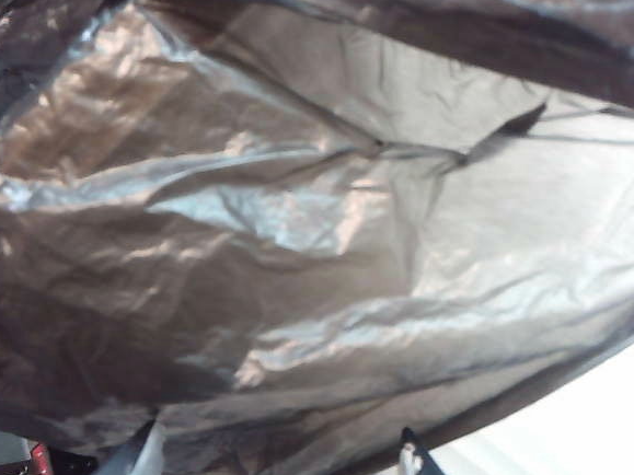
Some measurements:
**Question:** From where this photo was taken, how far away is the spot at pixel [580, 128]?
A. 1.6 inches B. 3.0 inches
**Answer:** B

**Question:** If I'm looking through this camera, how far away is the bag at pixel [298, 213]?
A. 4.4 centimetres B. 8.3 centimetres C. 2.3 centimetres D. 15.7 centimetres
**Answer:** B

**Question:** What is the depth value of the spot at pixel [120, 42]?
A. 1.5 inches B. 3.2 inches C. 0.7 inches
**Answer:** B

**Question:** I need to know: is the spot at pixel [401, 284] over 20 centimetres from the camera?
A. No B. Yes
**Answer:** A

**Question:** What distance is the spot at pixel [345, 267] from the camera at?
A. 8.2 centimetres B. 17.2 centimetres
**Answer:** A

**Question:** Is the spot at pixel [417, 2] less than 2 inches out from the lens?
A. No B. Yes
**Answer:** A

